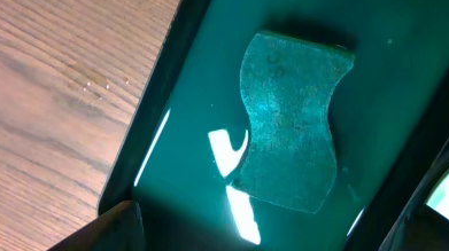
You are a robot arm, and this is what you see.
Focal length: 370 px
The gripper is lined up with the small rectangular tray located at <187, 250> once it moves 0.066 meters left and 0.166 meters down.
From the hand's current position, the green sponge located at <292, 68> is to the right.
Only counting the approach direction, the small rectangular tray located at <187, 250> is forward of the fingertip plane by 0.133 meters.
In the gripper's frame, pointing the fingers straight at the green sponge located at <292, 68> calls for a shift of 0.013 meters right and 0.022 meters down.
